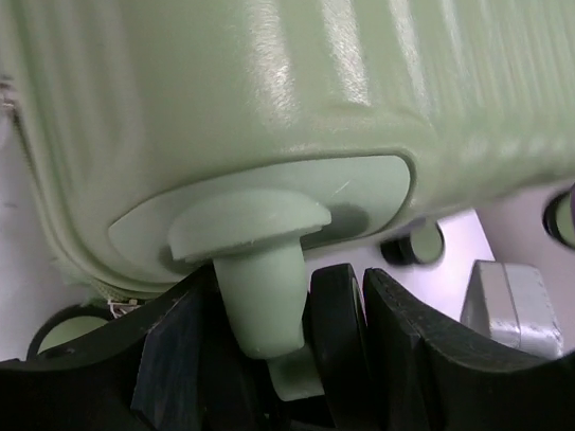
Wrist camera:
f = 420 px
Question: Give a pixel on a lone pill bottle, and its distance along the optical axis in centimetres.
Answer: I can't answer that: there isn't a lone pill bottle in the photo.

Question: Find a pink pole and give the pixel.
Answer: I can't answer that: there isn't a pink pole in the photo.

